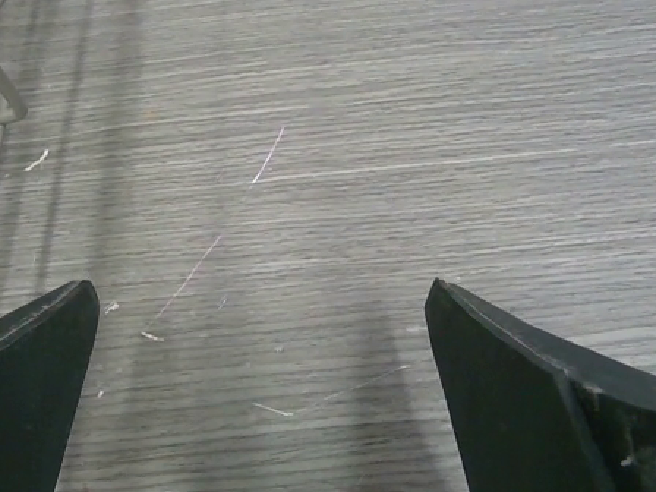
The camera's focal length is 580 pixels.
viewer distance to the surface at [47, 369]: 114 millimetres.
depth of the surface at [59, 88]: 231 millimetres.
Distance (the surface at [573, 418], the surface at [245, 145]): 165 millimetres.
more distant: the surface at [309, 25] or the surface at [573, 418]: The surface at [309, 25].
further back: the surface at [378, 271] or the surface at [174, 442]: The surface at [378, 271].
